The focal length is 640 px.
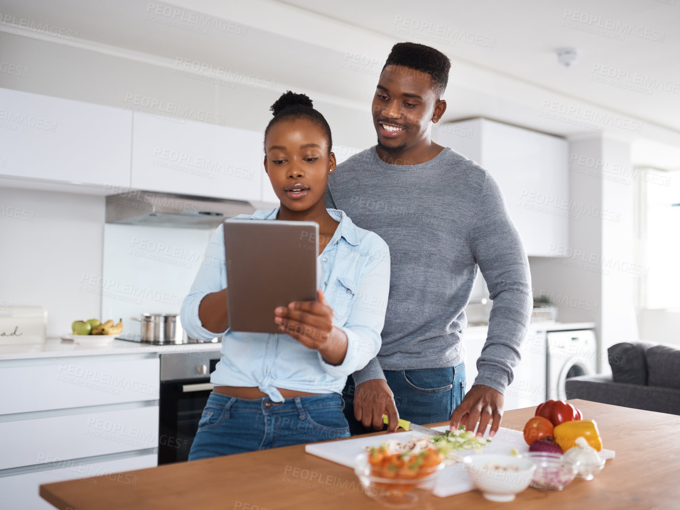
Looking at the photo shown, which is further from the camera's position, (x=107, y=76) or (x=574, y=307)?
(x=574, y=307)

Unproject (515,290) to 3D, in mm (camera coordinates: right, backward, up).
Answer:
(418, -1502, -85)

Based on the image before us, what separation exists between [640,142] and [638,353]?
304cm

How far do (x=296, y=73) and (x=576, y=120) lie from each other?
2.32 meters

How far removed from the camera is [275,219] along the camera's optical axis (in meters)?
1.44

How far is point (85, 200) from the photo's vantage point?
3.40m

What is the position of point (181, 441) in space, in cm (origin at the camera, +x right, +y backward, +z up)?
(-74, -300, -88)

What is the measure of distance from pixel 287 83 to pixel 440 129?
1.36 m

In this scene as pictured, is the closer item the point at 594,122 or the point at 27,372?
the point at 27,372

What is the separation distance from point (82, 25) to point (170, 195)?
0.89 meters

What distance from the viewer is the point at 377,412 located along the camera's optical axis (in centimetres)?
136

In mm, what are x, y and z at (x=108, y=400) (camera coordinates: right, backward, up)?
(-1008, -2790, -634)

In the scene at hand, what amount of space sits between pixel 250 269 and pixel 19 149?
2.18 metres

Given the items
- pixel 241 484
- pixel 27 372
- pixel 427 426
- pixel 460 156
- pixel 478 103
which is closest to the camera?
pixel 241 484

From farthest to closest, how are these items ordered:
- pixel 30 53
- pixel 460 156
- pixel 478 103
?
pixel 478 103, pixel 30 53, pixel 460 156

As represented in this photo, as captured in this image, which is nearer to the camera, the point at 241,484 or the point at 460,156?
the point at 241,484

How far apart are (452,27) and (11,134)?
2208mm

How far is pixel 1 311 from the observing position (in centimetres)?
280

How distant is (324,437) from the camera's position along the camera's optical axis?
4.06 feet

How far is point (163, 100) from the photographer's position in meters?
3.55

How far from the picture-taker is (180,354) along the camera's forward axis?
2996mm

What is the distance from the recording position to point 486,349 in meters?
1.45

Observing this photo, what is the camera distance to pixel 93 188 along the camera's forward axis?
124 inches
